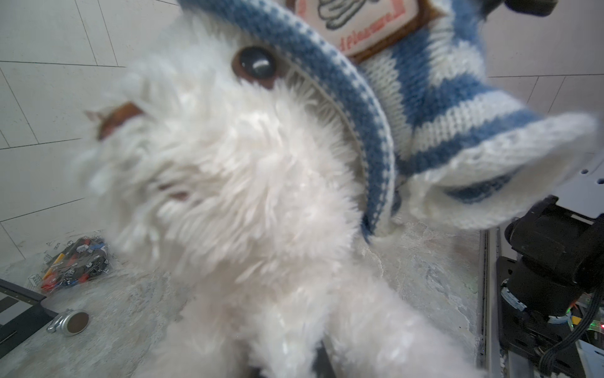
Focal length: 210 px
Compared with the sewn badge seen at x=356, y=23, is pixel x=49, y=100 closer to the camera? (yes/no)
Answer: No.
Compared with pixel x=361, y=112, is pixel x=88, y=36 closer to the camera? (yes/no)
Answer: No.
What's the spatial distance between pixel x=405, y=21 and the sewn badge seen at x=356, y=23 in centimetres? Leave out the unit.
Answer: 1.4
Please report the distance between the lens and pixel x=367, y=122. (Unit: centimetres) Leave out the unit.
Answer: 6.7
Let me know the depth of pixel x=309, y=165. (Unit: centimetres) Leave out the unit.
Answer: 6.3
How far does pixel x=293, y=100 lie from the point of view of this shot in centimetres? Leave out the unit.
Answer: 6.6
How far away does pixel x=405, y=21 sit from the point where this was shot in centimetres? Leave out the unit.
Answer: 6.4
